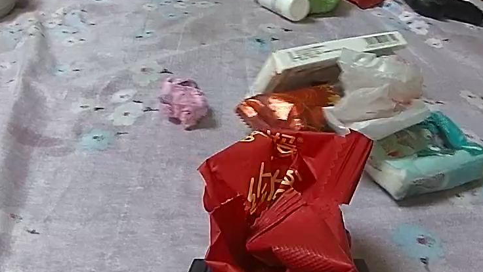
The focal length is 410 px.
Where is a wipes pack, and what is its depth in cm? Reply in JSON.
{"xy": [433, 159], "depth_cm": 20.7}
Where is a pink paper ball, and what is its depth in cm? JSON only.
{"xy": [184, 102], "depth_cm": 23.1}
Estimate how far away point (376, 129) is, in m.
0.192
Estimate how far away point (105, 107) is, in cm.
24.5
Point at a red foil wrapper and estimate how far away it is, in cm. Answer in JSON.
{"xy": [288, 113], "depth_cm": 21.5}
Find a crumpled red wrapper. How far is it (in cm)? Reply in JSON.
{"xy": [283, 228], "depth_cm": 11.0}
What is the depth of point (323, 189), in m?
0.122
